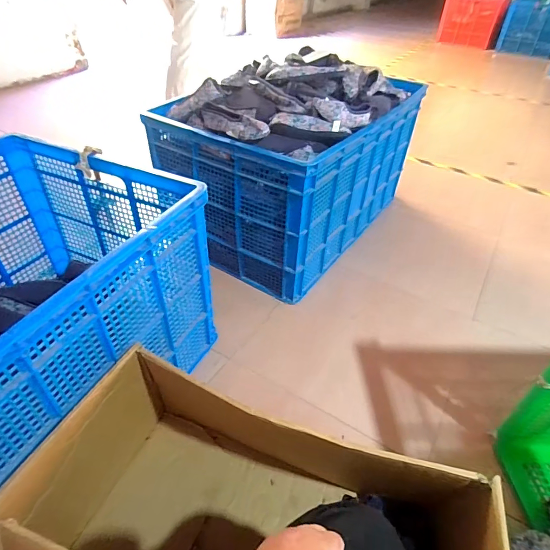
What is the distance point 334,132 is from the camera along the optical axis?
117.0 centimetres

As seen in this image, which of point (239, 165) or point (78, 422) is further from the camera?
point (239, 165)

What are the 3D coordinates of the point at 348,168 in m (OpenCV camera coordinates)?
(0.244, -0.351, 1.281)

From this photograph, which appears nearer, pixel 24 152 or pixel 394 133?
pixel 24 152

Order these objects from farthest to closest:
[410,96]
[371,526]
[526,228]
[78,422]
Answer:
1. [526,228]
2. [410,96]
3. [78,422]
4. [371,526]

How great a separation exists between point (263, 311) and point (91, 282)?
2.343 feet

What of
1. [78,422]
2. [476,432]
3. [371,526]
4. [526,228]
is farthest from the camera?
[526,228]

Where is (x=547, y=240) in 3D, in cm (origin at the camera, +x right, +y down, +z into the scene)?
(119.3, -15.1, 170.2)

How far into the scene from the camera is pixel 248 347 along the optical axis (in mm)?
1220

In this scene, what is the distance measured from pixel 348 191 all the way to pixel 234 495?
3.273 feet

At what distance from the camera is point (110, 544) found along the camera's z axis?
2.574ft

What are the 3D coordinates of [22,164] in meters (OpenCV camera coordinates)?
(-0.730, -0.318, 1.122)

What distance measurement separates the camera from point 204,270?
1015mm

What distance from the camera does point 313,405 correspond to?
107.7 cm

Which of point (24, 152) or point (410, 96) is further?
point (410, 96)

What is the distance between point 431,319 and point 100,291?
3.475 ft

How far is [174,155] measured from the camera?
1.328 metres

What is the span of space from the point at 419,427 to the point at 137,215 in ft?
3.141

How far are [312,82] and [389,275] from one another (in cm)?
75.1

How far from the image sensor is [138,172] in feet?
3.252

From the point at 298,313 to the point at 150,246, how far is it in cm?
65.2

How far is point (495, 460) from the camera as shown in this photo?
97.6 cm

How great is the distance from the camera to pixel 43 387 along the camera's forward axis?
25.88 inches
